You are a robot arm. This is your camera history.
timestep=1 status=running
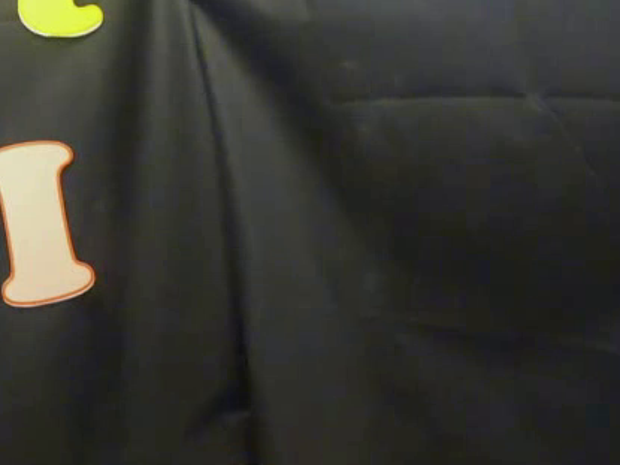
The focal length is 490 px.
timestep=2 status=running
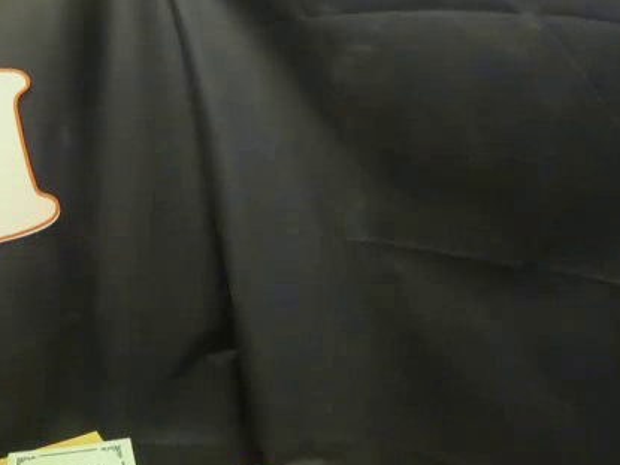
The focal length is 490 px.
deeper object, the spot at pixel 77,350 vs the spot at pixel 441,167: the spot at pixel 77,350
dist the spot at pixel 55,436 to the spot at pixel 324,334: 50.9 cm
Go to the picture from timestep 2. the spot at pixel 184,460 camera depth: 81.0 cm
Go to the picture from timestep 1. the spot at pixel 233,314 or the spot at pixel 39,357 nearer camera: the spot at pixel 39,357
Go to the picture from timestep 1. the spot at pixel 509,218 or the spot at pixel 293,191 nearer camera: the spot at pixel 509,218
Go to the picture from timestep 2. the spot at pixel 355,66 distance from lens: 63.9 cm
